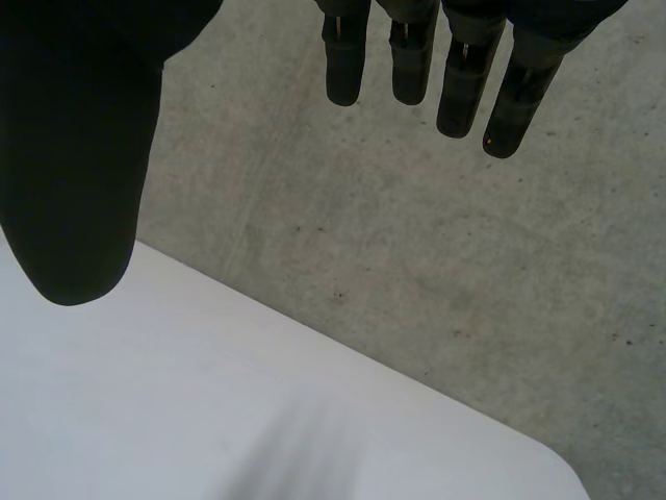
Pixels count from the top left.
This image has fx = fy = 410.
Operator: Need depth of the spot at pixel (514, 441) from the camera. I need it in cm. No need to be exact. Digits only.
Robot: 63
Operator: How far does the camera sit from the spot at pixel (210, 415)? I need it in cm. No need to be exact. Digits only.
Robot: 42
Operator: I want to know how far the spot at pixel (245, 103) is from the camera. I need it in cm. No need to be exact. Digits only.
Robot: 69
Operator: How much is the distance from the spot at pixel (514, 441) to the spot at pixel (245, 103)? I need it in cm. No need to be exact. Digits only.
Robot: 70
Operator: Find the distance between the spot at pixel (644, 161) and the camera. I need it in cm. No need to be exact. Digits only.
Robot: 57
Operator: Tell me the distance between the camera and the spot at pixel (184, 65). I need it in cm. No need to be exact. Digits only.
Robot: 71
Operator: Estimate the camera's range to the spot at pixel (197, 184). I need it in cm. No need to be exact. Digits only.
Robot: 73
